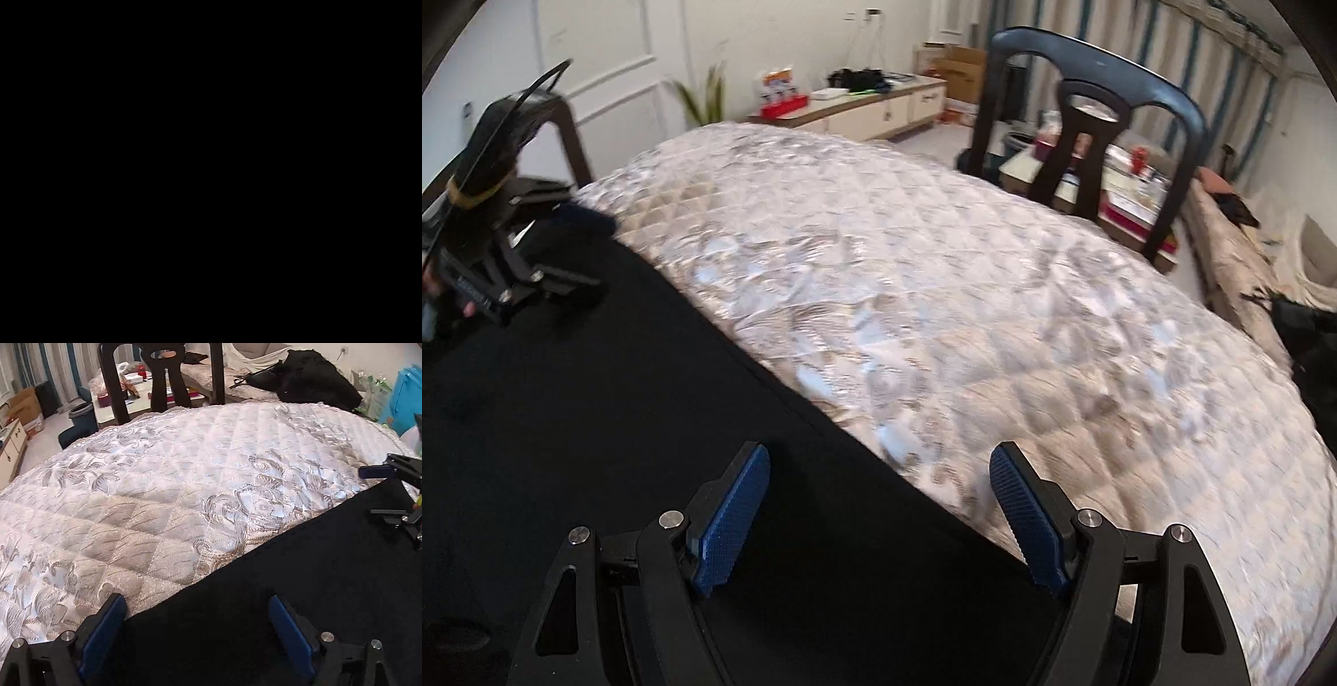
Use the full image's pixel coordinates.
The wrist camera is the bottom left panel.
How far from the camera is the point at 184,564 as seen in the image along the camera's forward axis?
0.12 m

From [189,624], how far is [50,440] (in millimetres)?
2421

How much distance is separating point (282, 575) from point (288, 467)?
0.407 ft

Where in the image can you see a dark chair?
(160,371)

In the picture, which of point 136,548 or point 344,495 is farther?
point 344,495

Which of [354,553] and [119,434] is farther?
[119,434]

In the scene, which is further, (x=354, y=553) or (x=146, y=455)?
(x=146, y=455)

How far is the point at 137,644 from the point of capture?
0.09m

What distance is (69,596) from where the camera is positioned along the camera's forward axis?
100 mm

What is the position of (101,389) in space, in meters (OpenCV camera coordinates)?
(-0.653, -0.814, 0.920)

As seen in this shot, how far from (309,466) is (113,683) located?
26.3cm

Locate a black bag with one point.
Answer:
(312, 378)

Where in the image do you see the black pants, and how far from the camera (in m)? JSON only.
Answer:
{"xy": [312, 577], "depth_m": 0.118}

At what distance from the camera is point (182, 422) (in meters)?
0.23

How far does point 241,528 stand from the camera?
0.14m

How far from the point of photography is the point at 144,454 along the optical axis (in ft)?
0.62

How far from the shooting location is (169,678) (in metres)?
0.08

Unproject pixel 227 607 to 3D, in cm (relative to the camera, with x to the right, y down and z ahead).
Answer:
(1.0, 5.2, 10.4)

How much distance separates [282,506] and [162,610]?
0.403 feet

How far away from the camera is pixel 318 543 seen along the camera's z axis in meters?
0.14
